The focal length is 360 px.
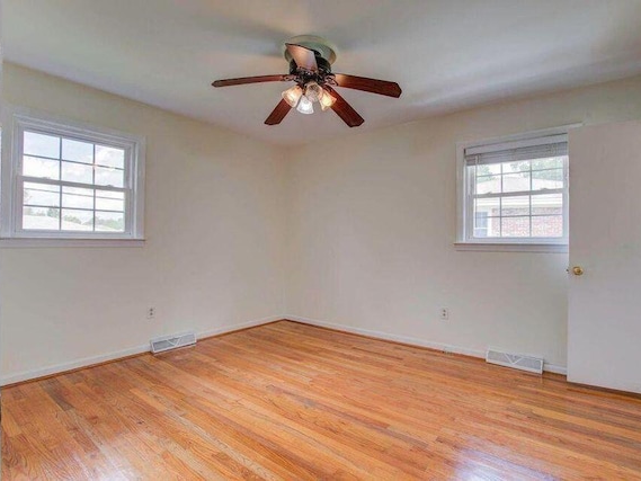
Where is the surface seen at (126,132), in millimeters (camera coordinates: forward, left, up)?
(3492, 1828, 1024)

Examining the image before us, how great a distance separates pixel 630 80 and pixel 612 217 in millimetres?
1128

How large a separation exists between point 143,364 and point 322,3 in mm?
3215

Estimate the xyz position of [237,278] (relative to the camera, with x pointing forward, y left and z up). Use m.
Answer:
(4.51, 1.03, -0.47)

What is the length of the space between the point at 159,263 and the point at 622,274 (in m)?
4.07

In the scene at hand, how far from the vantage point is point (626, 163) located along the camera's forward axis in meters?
2.57

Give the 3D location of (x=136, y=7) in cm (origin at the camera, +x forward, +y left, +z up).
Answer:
(212, 105, 134)

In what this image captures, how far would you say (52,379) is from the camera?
9.86 ft

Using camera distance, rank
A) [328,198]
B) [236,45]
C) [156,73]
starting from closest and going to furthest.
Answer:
1. [236,45]
2. [156,73]
3. [328,198]

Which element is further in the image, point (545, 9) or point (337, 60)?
point (337, 60)

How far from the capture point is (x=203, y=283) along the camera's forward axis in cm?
416

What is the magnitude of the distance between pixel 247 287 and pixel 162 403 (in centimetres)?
215

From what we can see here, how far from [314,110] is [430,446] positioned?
9.98 feet

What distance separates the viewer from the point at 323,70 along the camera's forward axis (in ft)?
7.64

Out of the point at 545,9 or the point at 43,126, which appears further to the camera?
the point at 43,126

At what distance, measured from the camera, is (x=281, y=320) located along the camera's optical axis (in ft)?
16.5

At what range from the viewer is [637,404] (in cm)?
241

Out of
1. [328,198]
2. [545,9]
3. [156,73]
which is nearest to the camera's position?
[545,9]

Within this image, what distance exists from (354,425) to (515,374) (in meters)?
1.65

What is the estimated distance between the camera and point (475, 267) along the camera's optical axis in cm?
346

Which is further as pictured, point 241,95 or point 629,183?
point 241,95

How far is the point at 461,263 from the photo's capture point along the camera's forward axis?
3555 mm

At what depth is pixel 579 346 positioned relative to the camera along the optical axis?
2.73 m
